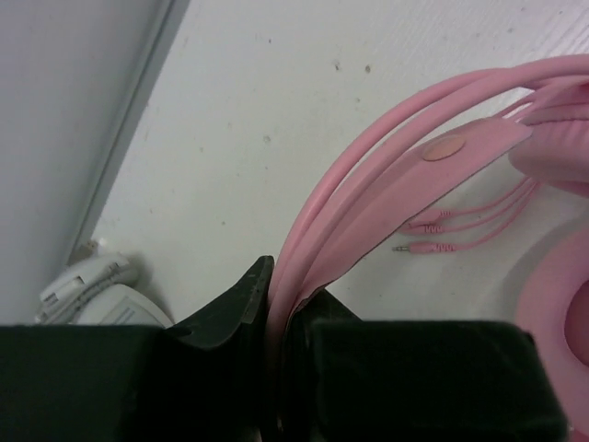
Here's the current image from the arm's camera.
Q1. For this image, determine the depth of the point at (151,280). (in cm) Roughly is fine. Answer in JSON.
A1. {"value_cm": 43}

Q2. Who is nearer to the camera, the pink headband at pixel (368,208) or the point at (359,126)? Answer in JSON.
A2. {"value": "pink headband at pixel (368,208)"}

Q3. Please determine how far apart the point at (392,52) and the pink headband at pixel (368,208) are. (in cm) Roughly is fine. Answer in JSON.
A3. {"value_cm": 22}

